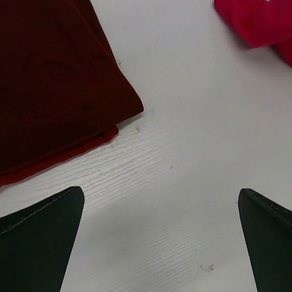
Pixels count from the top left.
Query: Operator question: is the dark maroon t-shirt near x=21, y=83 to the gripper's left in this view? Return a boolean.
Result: true
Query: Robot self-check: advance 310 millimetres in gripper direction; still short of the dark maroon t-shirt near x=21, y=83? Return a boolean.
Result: false
